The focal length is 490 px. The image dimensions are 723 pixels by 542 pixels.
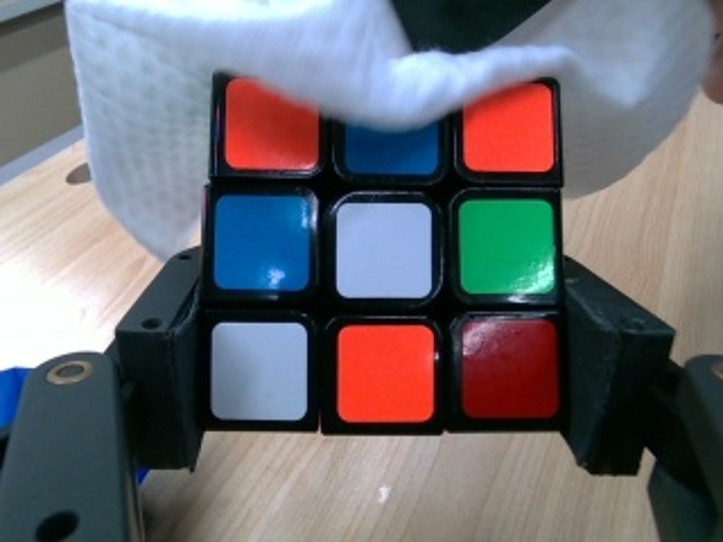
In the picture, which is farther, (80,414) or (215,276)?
(215,276)

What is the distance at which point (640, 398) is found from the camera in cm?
7.0

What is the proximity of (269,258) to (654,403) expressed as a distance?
58 millimetres

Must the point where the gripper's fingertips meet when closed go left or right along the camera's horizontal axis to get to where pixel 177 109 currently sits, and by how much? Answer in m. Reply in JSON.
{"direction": "left", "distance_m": 0.040}

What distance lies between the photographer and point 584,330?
7.6 cm

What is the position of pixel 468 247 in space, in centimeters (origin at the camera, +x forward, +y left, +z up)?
(8.2, -1.7, 0.4)

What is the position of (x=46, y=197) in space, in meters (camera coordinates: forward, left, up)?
(0.395, 0.269, 0.063)

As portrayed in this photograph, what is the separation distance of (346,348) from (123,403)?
33 mm

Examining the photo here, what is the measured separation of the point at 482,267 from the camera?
0.268 ft

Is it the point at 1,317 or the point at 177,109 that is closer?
the point at 177,109

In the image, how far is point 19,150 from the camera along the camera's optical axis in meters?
1.386

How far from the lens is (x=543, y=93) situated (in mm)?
86

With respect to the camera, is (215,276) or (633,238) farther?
(633,238)

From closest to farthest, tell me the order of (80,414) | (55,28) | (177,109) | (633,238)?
(80,414), (177,109), (633,238), (55,28)

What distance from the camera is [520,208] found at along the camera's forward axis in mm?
84

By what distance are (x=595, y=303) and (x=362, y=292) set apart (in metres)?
0.035

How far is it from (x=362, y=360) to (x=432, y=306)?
15mm

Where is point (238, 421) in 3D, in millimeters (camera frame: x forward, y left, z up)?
(76, 20, -24)

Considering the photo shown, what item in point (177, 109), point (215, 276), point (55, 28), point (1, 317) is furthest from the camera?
point (55, 28)

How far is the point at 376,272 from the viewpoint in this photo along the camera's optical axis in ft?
0.261

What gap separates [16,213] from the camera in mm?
378

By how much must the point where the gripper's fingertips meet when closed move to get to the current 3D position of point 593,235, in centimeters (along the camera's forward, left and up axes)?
(14.5, -11.6, 2.0)

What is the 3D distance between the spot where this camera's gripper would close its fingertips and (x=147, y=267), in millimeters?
223

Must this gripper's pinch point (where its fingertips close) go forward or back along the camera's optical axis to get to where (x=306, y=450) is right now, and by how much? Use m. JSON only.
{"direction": "forward", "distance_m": 0.072}

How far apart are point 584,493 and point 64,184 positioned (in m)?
0.438

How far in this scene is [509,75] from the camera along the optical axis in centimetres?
8.5
